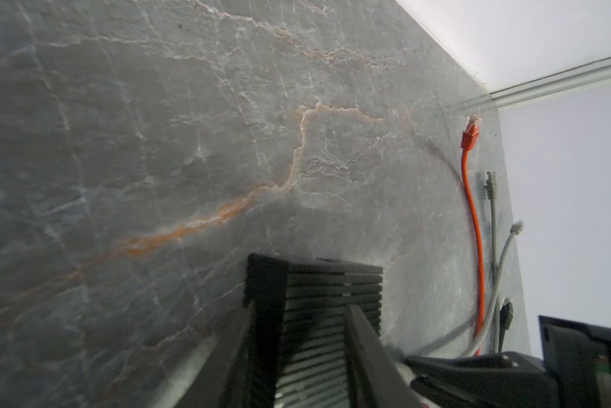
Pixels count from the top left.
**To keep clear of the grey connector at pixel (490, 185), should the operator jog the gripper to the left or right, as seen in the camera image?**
left

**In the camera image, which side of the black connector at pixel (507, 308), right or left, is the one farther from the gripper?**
right

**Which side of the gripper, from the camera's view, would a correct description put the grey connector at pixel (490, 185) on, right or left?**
right

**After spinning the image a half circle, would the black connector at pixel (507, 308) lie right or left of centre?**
left

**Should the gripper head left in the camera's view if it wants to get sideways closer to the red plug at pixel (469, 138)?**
no

